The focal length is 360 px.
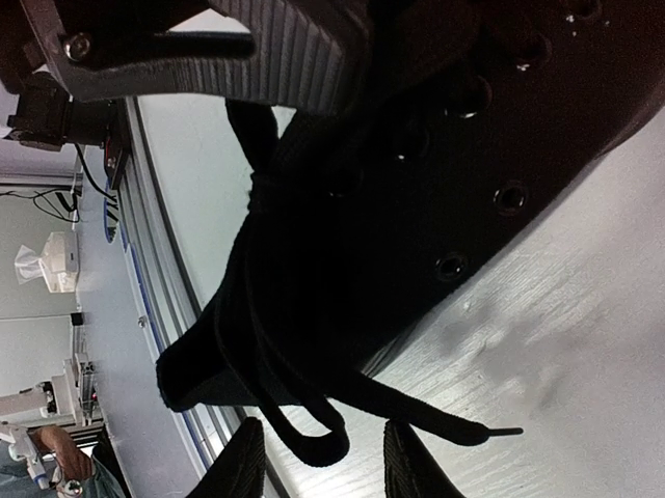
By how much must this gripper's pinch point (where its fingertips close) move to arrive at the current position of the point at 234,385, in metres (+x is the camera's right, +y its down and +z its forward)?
(-0.030, -0.009, 0.010)

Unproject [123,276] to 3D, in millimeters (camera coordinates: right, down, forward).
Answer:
(-233, 31, 369)

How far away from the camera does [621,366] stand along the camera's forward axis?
0.077 m

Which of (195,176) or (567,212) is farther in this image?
(195,176)

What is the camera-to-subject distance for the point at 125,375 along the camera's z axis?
1.287 feet

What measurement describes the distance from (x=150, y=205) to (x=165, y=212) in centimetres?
2.0

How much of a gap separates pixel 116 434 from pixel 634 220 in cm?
70.4

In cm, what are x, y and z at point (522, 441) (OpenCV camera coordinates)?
(6.7, 6.5, 9.7)

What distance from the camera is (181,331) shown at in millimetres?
253

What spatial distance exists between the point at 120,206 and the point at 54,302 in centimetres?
150.4

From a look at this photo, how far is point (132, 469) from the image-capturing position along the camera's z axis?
1.469 feet

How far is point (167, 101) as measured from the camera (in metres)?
0.302

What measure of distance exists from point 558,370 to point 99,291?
0.573 meters

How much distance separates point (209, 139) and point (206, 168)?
21 millimetres

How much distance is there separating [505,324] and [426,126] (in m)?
0.072

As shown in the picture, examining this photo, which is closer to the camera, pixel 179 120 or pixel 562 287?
pixel 562 287

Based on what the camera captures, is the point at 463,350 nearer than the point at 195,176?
Yes

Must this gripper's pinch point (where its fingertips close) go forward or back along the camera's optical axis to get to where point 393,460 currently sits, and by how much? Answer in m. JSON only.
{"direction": "back", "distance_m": 0.019}

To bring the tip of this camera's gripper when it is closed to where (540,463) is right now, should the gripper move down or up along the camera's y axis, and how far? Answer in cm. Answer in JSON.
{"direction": "down", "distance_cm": 2.1}

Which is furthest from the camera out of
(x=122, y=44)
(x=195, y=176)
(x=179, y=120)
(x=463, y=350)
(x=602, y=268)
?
(x=179, y=120)

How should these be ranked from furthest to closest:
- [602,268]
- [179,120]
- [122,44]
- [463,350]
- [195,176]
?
[179,120] > [195,176] > [463,350] > [602,268] > [122,44]

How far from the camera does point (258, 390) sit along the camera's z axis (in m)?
0.092

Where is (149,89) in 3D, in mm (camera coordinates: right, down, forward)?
(-34, -31, 59)

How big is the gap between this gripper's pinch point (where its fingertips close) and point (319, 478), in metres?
0.101

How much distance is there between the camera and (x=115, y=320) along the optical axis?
0.407 metres

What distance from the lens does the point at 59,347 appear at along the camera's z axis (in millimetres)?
1416

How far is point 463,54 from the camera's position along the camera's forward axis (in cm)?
6.1
